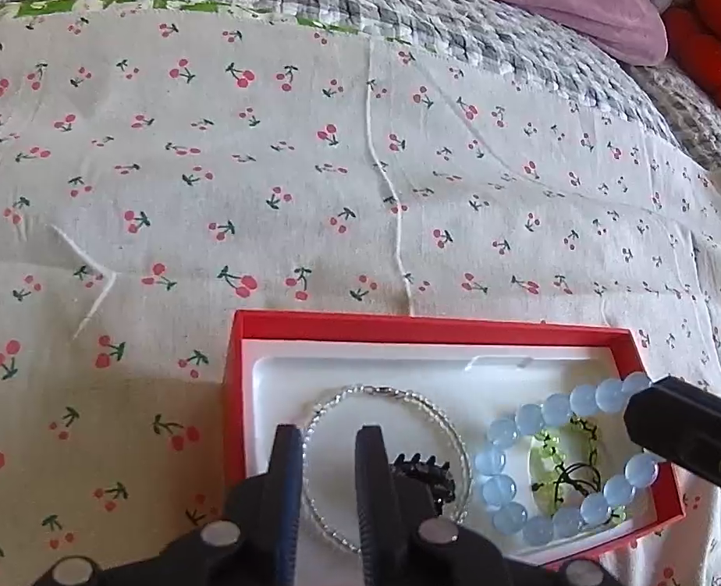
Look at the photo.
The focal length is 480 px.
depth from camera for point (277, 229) approximately 22.3 centimetres
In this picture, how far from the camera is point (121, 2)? approximately 23.8 centimetres
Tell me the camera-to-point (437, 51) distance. approximately 32.7 centimetres
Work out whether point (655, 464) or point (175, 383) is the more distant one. point (175, 383)
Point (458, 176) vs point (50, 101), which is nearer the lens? point (50, 101)
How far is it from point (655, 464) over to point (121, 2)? approximately 36.1 centimetres
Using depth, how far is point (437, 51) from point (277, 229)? approximately 20.9 centimetres
